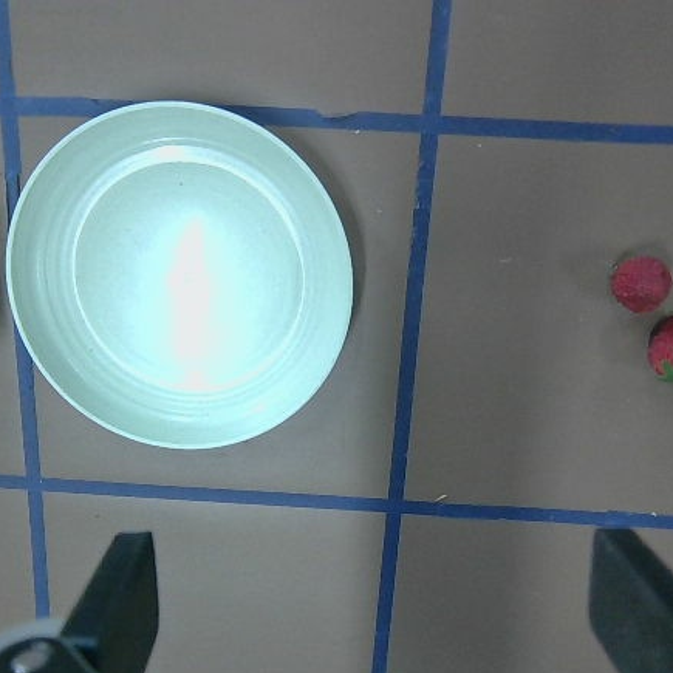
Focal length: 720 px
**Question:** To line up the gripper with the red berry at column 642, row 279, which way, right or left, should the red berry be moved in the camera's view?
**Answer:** left

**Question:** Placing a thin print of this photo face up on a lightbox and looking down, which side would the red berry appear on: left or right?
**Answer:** right

